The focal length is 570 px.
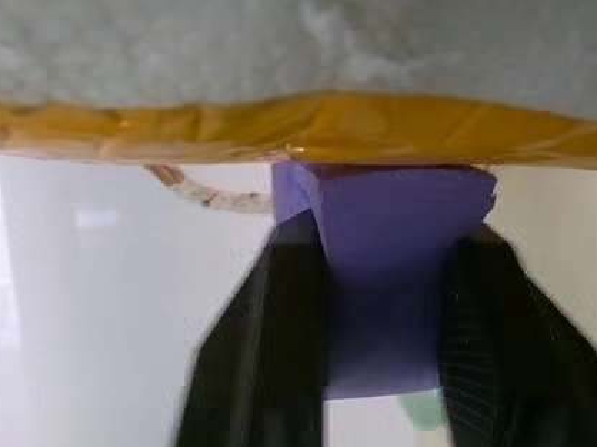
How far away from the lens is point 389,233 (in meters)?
0.074

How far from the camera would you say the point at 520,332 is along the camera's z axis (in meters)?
0.067

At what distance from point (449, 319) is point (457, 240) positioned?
1.2 cm

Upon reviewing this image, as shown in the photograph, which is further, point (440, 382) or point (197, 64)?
point (440, 382)

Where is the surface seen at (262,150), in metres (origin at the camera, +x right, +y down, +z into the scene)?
(-0.004, -0.008, 0.064)

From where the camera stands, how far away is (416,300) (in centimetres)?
8.1

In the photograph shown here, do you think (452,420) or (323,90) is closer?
(323,90)

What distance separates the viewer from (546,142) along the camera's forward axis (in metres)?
0.060

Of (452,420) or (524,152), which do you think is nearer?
(524,152)

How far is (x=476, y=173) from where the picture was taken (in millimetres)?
70

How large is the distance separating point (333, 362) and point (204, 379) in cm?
2.5

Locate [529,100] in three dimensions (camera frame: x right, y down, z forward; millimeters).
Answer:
(24, -13, 57)

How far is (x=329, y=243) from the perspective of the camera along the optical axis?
7.4 centimetres

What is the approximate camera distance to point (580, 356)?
6.5 centimetres

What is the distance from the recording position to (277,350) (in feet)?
0.218

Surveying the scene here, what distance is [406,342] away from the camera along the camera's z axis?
8.5 cm

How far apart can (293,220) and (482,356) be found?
32mm

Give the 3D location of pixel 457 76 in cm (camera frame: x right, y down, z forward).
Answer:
(1.6, -1.5, 5.6)

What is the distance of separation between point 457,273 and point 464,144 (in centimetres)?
2.1

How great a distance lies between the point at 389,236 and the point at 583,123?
28 mm
